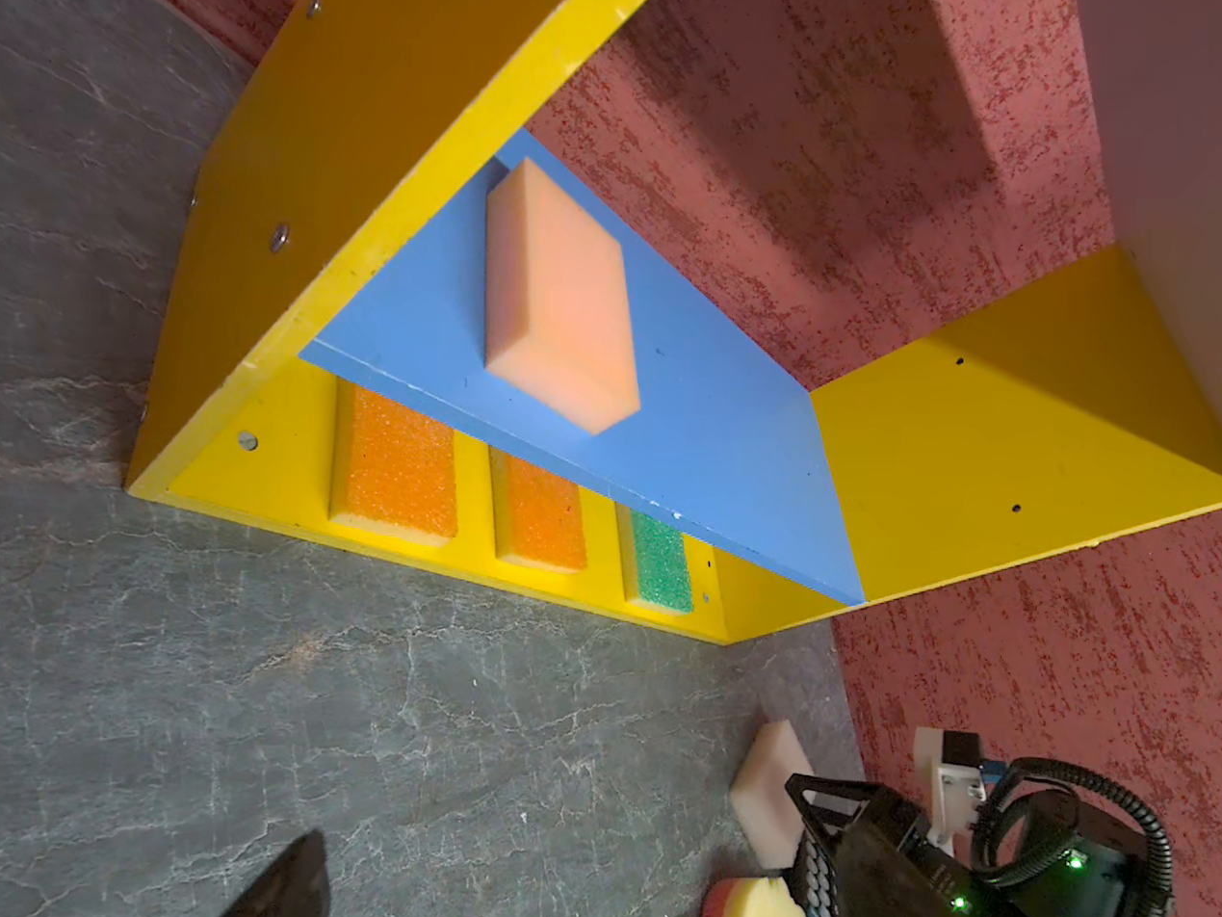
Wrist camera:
Would it be a mistake to describe the orange sponge at column 395, row 448 as being to the right of the green sponge at column 659, row 585 in this photo?
=> yes
Which side of the frame, right or left, would you cut away to lose the green sponge at column 659, row 585 while keeping the orange sponge at column 395, row 448?
=> right
